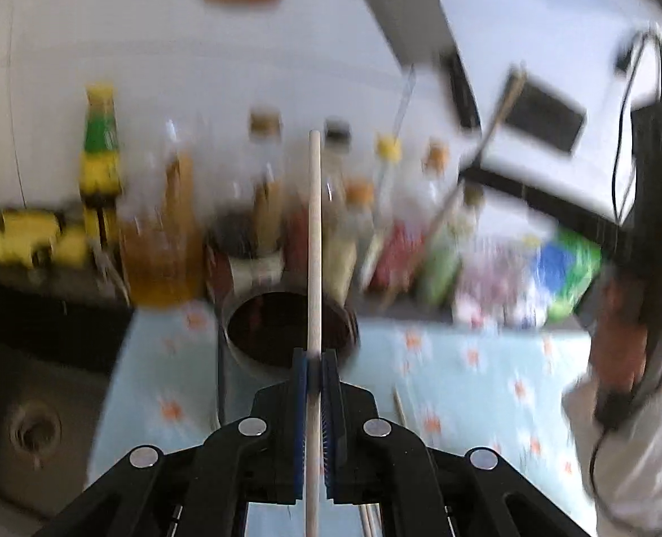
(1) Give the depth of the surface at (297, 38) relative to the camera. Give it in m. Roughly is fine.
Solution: 0.35 m
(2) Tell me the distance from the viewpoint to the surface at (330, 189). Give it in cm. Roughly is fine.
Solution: 42 cm
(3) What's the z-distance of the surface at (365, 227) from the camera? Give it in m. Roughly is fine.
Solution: 0.41 m
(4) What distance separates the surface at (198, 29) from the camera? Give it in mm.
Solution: 326 mm
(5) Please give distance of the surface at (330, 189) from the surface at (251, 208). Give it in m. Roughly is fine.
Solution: 0.11 m
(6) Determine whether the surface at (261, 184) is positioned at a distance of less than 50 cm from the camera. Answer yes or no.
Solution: yes
